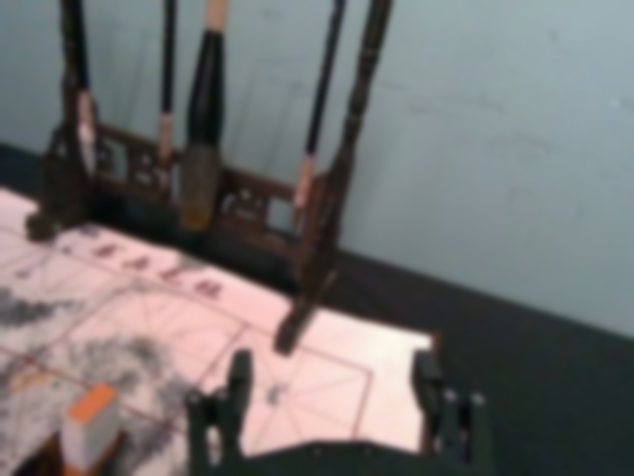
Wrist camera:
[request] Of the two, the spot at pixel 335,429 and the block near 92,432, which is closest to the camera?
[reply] the block near 92,432
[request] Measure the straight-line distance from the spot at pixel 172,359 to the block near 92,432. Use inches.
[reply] 3.9 inches
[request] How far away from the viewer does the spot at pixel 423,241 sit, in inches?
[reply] 16.1 inches
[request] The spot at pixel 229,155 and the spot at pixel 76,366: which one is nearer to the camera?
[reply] the spot at pixel 76,366
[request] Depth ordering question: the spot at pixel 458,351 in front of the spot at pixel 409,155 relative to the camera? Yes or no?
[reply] yes
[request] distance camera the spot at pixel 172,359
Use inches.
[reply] 10.2 inches
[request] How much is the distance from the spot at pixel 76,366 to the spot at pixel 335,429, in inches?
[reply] 6.5 inches
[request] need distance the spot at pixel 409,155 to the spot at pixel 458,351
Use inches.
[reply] 7.4 inches
